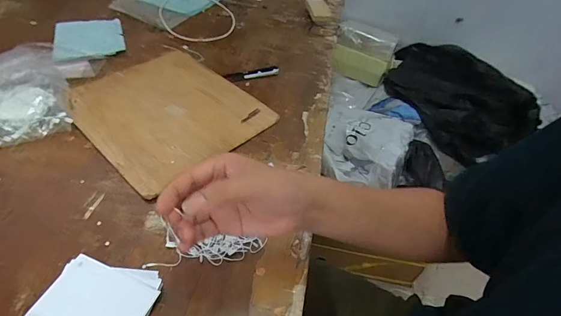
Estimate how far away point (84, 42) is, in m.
0.663
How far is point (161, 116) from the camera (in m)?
0.551
